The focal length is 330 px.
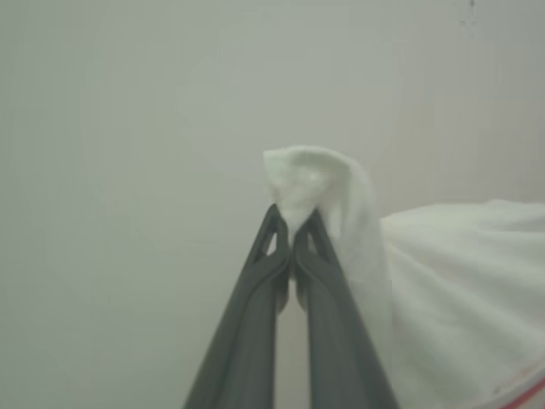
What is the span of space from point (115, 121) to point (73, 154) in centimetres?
5.0

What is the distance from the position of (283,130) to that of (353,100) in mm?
73

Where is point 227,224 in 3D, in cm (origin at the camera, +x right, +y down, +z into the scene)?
(-4.1, 1.8, 31.2)

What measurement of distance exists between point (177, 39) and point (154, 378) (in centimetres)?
34.2

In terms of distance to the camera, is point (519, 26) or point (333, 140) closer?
point (333, 140)

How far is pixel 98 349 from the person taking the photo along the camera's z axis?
36.0 cm

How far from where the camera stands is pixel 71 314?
1.165 ft

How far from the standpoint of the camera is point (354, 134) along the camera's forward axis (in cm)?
28.6

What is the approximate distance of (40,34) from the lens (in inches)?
12.65

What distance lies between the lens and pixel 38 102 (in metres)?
0.321

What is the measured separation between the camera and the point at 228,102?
30.8cm

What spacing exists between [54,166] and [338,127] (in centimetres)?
26.4

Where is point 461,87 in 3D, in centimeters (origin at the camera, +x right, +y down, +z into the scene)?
(18.5, -11.5, 30.4)

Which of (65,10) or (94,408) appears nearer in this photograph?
(65,10)

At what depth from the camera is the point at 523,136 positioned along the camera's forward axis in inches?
10.50

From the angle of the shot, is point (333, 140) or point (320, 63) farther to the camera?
point (320, 63)

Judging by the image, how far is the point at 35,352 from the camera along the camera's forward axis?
37.3cm
